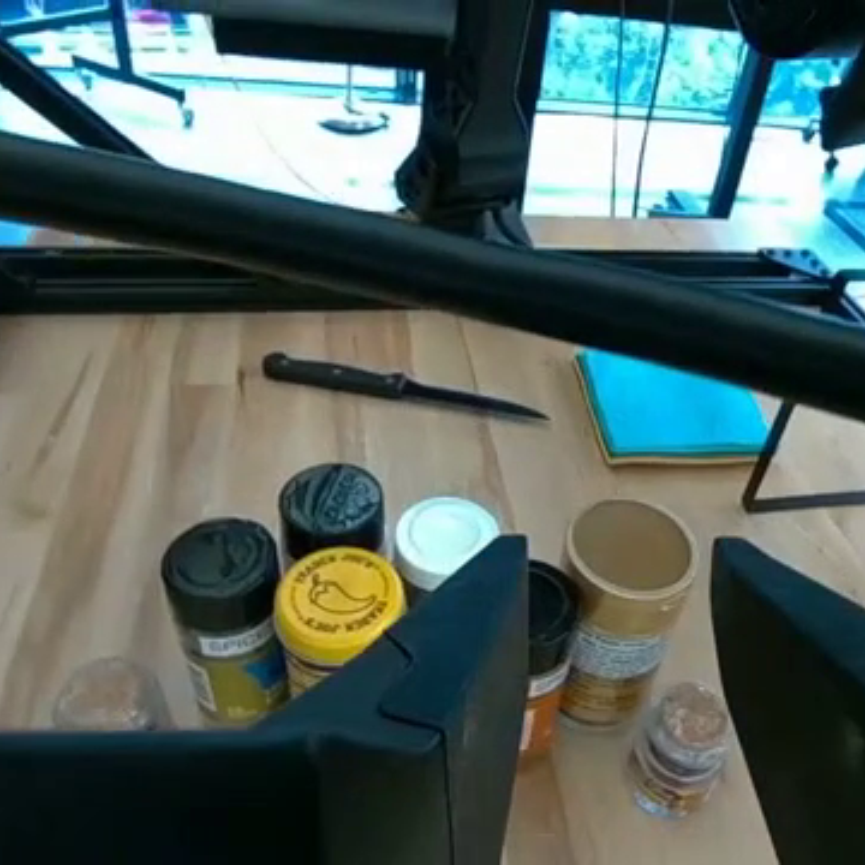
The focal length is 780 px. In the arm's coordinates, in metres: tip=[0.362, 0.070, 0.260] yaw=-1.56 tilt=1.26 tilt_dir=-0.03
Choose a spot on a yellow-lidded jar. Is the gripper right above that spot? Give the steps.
Yellow-lidded jar: pixel (339, 601)
Where the gripper would land: below the image
Offset right in the image ~ -0.072 m
Offset up in the image ~ 0.119 m
Image right, in the arm's axes = (cos(yaw), sin(yaw)) = (cos(-1.56), sin(-1.56)) = (0.011, -1.000)
Image up, in the arm's axes = (-sin(yaw), cos(yaw)) = (1.000, 0.011)
Move = offset right * image right + offset up * image up = -0.072 * (0.011, -1.000) + 0.119 * (1.000, 0.011) = (0.118, 0.073) m
Goal = tip + move = (0.362, 0.070) + (0.118, 0.073) = (0.480, 0.143) m
Length of the move = sqrt(0.118**2 + 0.073**2) = 0.139 m
Lined up (within 0.02 m)? 0.139 >= 0.02, so no
